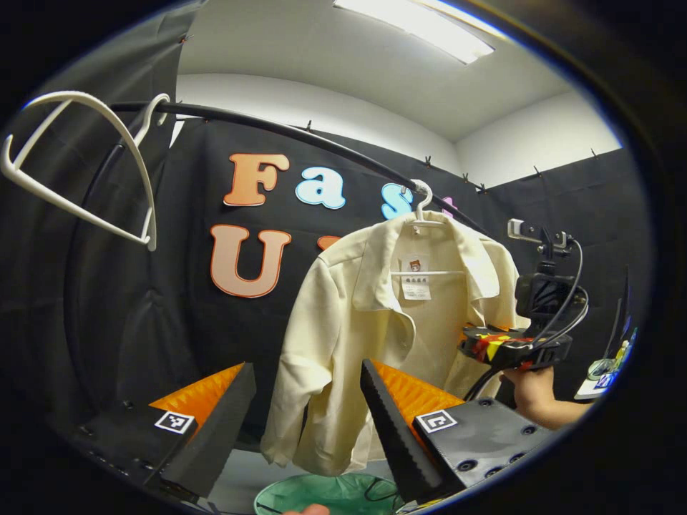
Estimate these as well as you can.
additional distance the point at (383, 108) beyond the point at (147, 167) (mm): 1215
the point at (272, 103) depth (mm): 1282
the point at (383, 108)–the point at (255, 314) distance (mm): 2328
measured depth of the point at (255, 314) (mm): 766
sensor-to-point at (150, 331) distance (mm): 554
